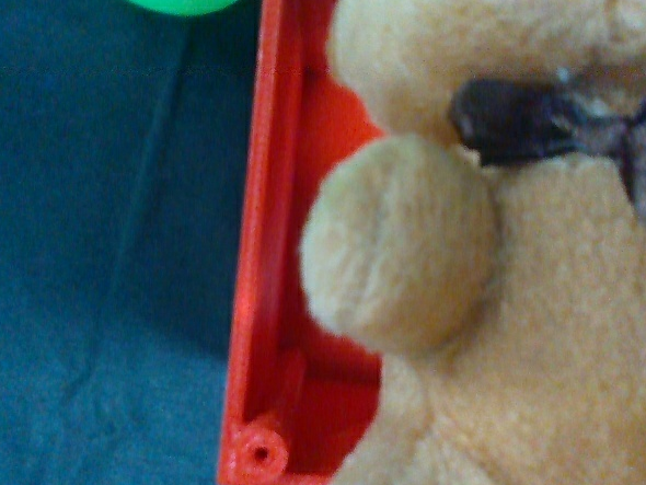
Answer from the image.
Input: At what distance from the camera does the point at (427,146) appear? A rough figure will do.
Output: 7 centimeters.
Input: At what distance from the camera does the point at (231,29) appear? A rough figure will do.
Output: 19 centimeters.
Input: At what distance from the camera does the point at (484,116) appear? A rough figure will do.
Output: 7 centimeters.
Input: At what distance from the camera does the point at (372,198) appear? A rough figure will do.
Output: 7 centimeters.
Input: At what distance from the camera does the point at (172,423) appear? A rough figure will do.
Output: 20 centimeters.
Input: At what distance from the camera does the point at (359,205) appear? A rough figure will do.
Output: 7 centimeters.
